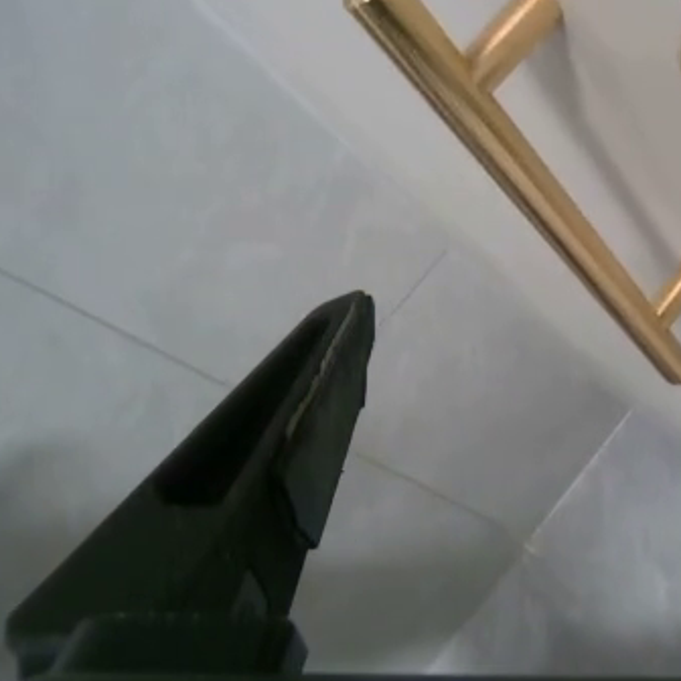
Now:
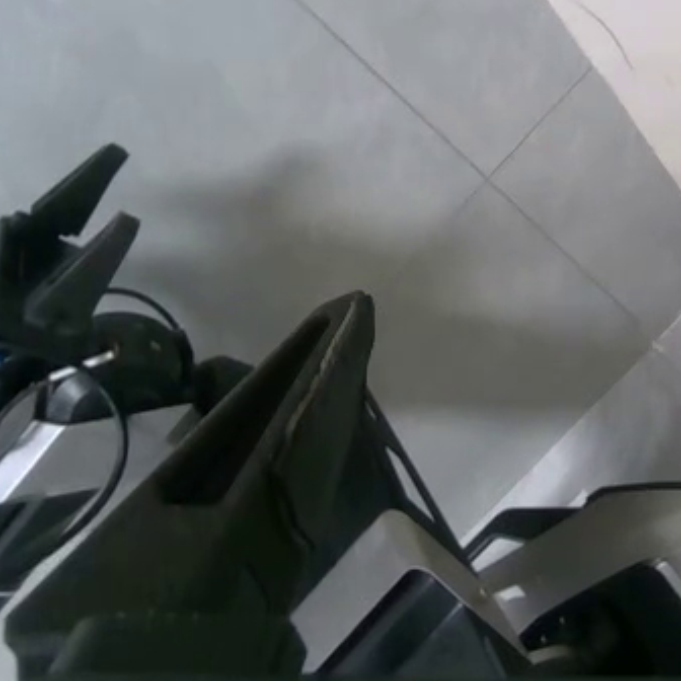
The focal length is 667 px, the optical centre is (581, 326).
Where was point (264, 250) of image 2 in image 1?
[6, 552]
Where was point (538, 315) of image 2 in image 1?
[380, 549]
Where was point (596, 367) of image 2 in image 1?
[461, 587]
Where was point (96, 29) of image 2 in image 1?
out of view
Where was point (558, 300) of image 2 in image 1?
[402, 530]
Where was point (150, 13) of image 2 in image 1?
out of view
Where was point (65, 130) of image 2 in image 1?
out of view
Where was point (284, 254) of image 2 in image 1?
[36, 550]
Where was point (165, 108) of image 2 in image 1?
out of view
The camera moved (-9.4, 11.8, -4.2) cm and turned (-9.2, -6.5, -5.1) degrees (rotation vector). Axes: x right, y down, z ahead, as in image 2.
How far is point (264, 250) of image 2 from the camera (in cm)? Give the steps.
Same point in image 1: (6, 552)
Lens distortion: too large to triangulate
Estimated depth ~ 60.3 cm
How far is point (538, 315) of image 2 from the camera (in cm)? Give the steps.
Same point in image 1: (380, 549)
Lens distortion: small
Corrected for the turn = (380, 549) rotated by (9.2, 6.5, 5.1) degrees = (453, 417)
Parallax in y = 417 - 315 = 102 px
Pixels from centre = 417 - 326 = 91 px
Depth = (focal length * move down - pixels from centre * move ahead) / parallax = (667 * 11.8 - 91 * (-4.2)) / 102 = (7870.6 - (-382.2)) / 102 = 8252.8 / 102 = 80.9 cm
